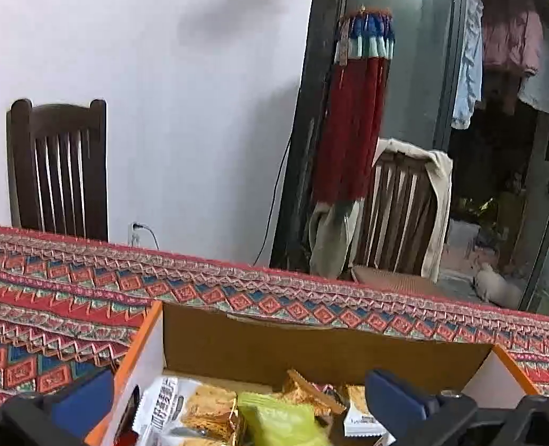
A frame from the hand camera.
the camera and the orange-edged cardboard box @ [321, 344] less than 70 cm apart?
yes

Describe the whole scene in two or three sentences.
In the foreground, dark gripper parts with blue pads reach in over an open box of small wrapped packets, which rests on a table covered in a red geometric-patterned cloth. Behind the table are two dark slatted chairs, one with a pale cloth draped over it, and a white wall. On the right, a dark red item hangs by a dark-framed doorway or glass panel, and clothes hang farther back.

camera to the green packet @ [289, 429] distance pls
20.9 cm

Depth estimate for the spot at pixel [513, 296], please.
241.5 cm

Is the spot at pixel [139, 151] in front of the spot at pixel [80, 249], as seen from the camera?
no

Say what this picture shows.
An open cardboard box holding wrapped snack packets sits on a patterned red tablecloth, with wooden chairs and hanging clothes in the room behind it.

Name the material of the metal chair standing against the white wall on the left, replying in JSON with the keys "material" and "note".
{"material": "wood", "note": "The chair against the white wall on the left is not metal; it looks like dark wood with a slatted back."}

